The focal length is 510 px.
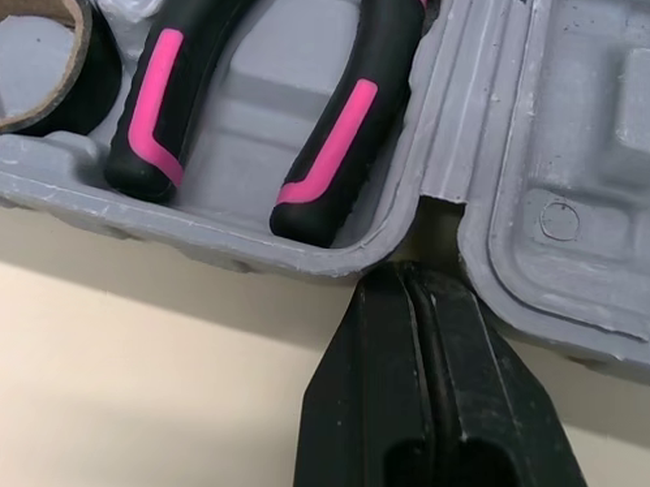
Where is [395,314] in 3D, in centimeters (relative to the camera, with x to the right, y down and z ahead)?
(1.1, 1.1, 7.8)

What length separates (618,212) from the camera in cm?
9.3

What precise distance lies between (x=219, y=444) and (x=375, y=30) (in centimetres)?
8.1

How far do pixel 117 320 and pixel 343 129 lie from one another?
56mm

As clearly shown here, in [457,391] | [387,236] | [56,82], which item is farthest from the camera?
[56,82]

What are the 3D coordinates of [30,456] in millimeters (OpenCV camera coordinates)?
(-52, 37, 94)

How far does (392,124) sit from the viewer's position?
0.309ft

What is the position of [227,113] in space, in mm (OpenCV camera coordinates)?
(-20, -27, 108)

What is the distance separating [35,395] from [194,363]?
0.096ft

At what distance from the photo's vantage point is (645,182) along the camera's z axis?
0.090 meters

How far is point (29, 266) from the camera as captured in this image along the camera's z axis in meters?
0.105

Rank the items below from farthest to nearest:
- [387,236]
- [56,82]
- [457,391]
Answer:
[56,82]
[387,236]
[457,391]

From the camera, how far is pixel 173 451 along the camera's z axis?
0.092m

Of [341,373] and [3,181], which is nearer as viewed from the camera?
[341,373]

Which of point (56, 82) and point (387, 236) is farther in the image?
point (56, 82)

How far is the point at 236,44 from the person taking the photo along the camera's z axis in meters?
0.110

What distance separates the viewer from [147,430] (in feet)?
0.307

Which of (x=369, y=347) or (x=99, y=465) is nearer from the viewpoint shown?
(x=369, y=347)

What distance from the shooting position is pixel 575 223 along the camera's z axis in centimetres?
9.4

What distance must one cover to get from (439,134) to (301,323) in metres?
0.043

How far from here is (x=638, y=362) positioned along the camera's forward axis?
0.069m

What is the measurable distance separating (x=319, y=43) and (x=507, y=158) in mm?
50

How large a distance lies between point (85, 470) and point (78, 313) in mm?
28
